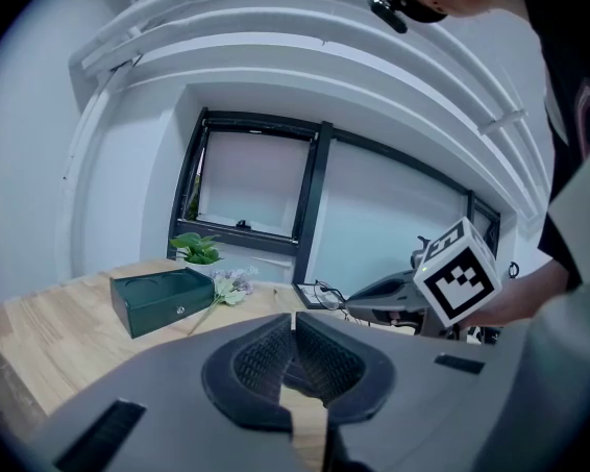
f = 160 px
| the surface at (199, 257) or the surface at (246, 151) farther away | The surface at (246, 151) |
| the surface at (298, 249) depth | 99.7 cm |
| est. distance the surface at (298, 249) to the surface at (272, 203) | 40.8 cm |
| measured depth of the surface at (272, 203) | 114.9 cm |
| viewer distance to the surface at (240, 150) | 105.3 cm |
